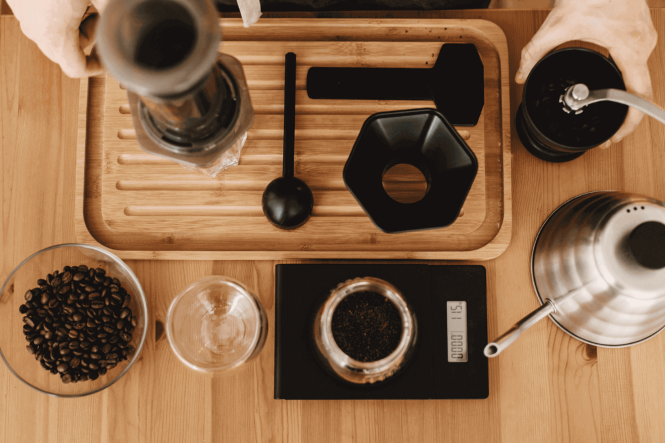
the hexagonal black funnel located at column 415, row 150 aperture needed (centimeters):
11.0
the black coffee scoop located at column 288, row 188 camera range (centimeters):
45.9
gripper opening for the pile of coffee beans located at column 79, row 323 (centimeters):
9.6
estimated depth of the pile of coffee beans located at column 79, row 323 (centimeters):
44.0
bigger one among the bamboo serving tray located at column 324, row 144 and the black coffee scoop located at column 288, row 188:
bamboo serving tray
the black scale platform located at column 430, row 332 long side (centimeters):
18.9
